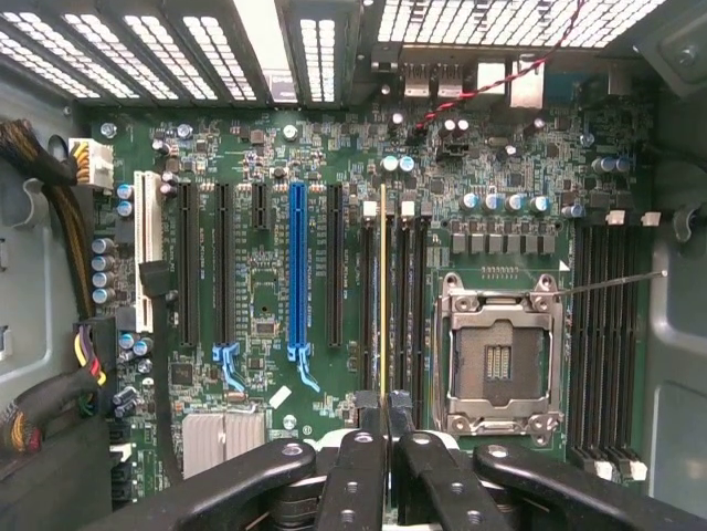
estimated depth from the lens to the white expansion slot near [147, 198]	229 millimetres
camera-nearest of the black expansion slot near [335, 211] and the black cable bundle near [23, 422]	The black cable bundle
